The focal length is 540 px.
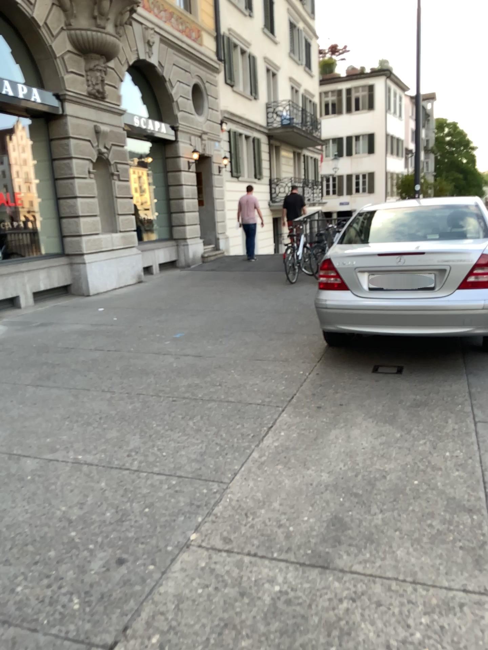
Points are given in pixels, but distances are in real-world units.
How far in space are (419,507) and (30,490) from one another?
198 cm

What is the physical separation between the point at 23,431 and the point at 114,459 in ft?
2.86

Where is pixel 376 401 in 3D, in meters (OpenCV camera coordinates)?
(0.95, 0.57, 3.91)

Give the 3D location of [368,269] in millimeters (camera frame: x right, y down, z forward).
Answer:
(1015, -444, 4422)

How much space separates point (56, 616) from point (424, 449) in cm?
210

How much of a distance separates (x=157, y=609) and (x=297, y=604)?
508 millimetres

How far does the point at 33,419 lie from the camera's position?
150 inches

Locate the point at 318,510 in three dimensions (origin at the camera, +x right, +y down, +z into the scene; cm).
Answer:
(34, 88, 253)

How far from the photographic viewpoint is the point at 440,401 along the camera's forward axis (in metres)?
3.85

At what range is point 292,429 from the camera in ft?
11.4

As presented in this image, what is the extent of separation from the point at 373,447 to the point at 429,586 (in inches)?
47.0

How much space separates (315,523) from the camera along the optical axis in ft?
7.97

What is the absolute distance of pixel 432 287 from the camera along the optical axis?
4.29m

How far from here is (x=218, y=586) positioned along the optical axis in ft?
6.76

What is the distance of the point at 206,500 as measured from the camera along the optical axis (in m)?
2.66

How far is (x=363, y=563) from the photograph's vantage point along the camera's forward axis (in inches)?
84.3

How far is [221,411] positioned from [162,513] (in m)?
1.32

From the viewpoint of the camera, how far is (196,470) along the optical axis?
9.77ft
